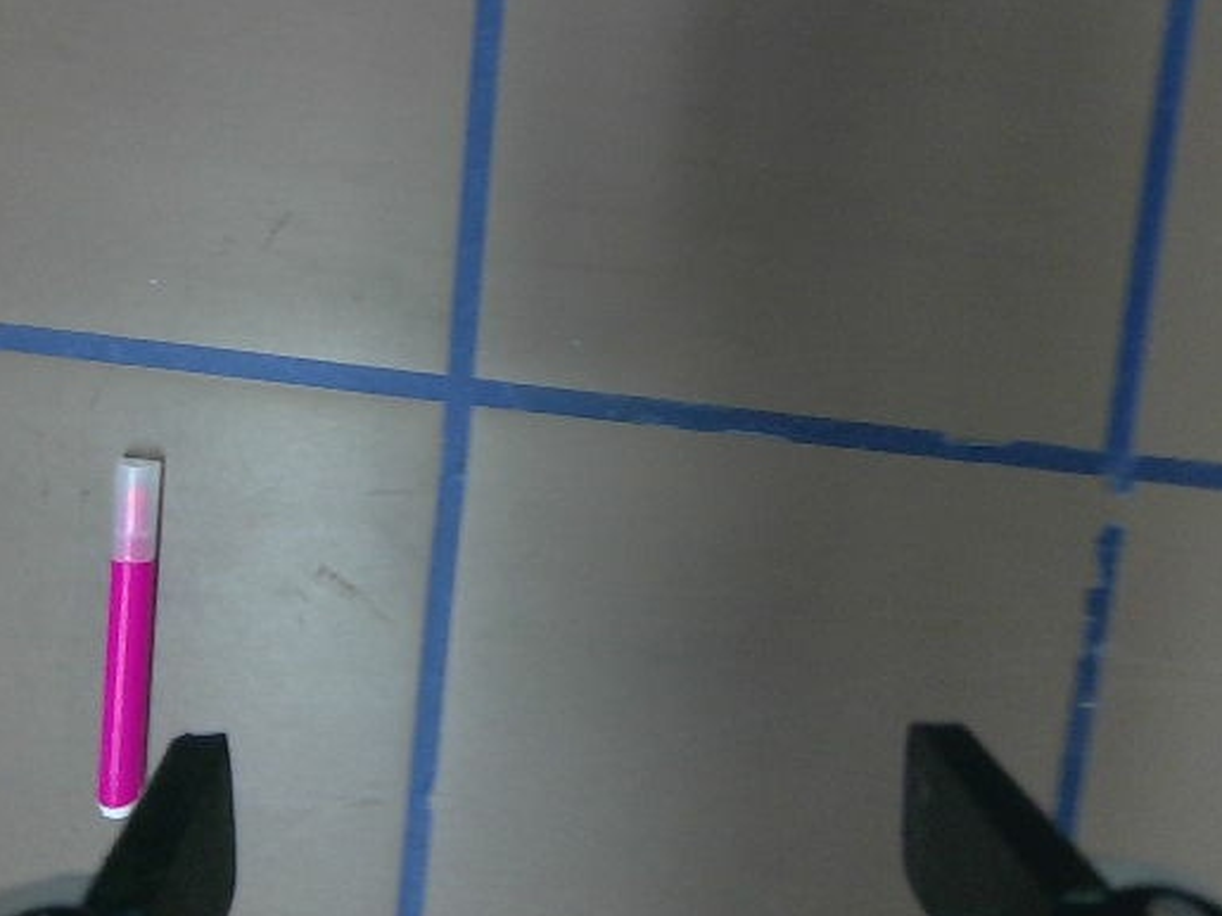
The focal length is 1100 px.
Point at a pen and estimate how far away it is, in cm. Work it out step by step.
Location: (129, 637)
Edge pixels: (119, 817), (140, 457)
Size in the image = sqrt((140 - 119)^2 + (817 - 457)^2) = 361 px
Real size ≈ 13.5 cm
Distance = focal length * real size / size in the image = 1100 * 13.5 / 361 = 41.1 cm
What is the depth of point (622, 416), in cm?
40.0
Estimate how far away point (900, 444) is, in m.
0.401
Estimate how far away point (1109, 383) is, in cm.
39.8
